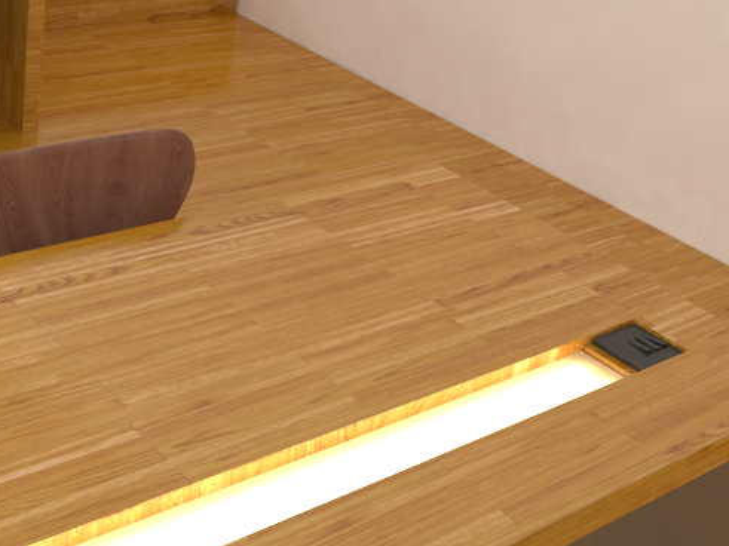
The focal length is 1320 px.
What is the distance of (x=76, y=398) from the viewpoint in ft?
4.80

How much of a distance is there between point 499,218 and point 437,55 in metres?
2.18

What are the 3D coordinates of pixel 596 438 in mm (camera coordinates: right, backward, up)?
(268, -1551, -190)

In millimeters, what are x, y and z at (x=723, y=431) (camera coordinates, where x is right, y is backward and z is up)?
(430, -1607, -188)

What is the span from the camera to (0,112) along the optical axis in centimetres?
367

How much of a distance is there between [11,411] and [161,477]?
0.19 m

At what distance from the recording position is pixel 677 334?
181cm

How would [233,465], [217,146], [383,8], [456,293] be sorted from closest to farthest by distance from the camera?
[233,465] → [456,293] → [217,146] → [383,8]

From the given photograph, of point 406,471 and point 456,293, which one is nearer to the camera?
point 406,471

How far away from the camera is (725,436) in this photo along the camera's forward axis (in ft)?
5.26

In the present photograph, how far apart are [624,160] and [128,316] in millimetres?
2332

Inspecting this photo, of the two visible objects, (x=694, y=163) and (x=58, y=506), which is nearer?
(x=58, y=506)

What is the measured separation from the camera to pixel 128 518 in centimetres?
132

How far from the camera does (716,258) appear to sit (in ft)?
11.6

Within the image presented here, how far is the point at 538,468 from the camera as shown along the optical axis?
148 cm

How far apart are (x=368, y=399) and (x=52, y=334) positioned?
0.38m

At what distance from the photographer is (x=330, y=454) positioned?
1481mm

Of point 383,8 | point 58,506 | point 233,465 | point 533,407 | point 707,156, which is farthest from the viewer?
point 383,8

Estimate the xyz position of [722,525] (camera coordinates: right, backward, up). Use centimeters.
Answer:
(46, -175, -33)

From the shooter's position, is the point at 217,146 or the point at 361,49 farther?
the point at 361,49

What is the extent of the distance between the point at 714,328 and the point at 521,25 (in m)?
2.18

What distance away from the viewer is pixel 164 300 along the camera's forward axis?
1.68 metres

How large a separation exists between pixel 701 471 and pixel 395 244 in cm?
56
